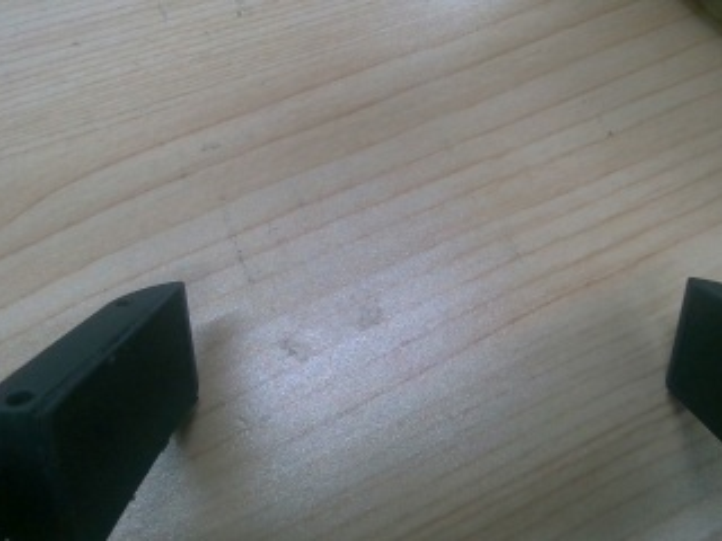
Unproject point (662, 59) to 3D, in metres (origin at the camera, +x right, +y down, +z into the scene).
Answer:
(0.079, -0.055, 0.125)

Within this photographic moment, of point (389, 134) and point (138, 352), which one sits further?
point (389, 134)

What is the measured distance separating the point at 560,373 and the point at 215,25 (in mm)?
124

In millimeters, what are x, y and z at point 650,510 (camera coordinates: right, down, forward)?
(54, 45, 89)

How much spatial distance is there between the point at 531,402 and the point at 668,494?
0.097 ft

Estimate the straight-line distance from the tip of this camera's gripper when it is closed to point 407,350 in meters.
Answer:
0.016

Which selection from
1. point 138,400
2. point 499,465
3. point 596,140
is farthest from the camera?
point 596,140

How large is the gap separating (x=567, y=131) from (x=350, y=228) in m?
0.059

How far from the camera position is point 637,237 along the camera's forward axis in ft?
0.350

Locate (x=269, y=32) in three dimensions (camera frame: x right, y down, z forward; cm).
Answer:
(-2.4, -6.4, 13.2)

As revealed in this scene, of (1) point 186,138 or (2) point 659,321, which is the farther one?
(1) point 186,138

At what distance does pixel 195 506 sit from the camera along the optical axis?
0.092m

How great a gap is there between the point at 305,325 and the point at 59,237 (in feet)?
0.197

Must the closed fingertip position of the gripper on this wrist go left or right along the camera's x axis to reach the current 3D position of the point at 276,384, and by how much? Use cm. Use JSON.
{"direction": "left", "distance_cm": 3.1}

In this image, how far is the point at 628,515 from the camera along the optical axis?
0.290 feet

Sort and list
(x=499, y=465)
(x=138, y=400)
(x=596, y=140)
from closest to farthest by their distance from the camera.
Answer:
(x=138, y=400)
(x=499, y=465)
(x=596, y=140)

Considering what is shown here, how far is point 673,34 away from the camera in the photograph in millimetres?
128

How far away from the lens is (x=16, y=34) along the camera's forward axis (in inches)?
5.31

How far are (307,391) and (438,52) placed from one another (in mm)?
92

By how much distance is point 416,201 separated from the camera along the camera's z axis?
0.112 metres

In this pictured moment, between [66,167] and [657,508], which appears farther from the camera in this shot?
[66,167]

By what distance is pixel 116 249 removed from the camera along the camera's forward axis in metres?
0.111

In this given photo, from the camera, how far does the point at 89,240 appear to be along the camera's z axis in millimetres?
112

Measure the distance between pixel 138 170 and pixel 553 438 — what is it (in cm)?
10.9

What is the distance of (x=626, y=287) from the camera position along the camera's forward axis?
10.3 centimetres

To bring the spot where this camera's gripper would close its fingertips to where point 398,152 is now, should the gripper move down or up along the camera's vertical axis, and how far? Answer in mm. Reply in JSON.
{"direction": "up", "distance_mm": 36}

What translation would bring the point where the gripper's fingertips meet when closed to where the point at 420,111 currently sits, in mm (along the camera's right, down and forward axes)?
(1, -47, 8)
